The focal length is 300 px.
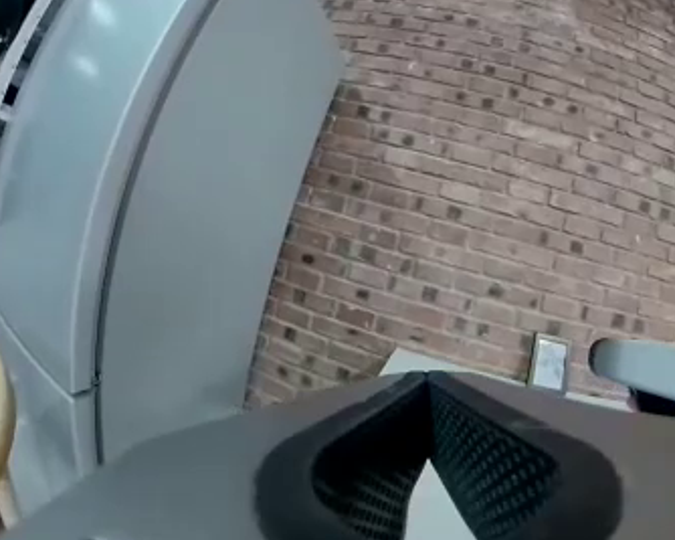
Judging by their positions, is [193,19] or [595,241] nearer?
[193,19]

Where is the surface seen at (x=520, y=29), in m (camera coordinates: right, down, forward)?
(0.546, -0.770, 0.666)

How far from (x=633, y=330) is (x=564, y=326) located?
0.739 feet

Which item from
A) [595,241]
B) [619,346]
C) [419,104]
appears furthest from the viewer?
[419,104]

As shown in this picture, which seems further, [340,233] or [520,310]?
[340,233]

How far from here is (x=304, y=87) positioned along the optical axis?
26.34 inches

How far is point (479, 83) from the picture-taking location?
0.725m

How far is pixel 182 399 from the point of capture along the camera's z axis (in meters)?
0.645

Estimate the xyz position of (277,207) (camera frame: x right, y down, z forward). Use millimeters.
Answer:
(-154, -156, 781)

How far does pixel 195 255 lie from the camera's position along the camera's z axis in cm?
56.9

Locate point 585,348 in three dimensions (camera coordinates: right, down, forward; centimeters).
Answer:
(66.1, 24.6, 66.0)

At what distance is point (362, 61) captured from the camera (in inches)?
33.18

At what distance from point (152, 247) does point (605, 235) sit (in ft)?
3.393

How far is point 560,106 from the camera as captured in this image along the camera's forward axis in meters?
0.646

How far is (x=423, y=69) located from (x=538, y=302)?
0.775 meters

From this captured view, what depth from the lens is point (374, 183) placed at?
33.04 inches

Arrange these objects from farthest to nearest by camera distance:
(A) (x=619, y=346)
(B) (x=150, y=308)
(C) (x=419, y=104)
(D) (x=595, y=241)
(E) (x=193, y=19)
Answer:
(C) (x=419, y=104)
(D) (x=595, y=241)
(B) (x=150, y=308)
(E) (x=193, y=19)
(A) (x=619, y=346)

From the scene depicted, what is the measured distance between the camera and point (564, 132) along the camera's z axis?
2.128 feet

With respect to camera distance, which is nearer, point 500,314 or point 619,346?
point 619,346

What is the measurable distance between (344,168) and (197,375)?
0.650m

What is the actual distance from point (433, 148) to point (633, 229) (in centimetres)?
64.1

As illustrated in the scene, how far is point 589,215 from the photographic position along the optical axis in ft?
2.104

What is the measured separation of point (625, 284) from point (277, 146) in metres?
0.996
